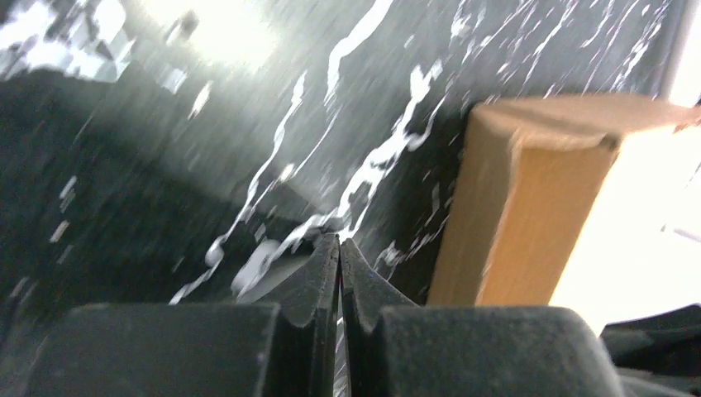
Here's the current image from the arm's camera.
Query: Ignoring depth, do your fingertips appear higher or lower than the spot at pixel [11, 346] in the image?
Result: In the image, the fingertips appear higher than the spot at pixel [11, 346].
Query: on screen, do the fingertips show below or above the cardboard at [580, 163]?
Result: In the photo, the fingertips are below the cardboard at [580, 163].
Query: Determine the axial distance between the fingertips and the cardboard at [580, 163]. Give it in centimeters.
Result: 1.8 centimeters forward.
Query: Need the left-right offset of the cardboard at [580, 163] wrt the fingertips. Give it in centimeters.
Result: 9.5 centimeters right, more or less.
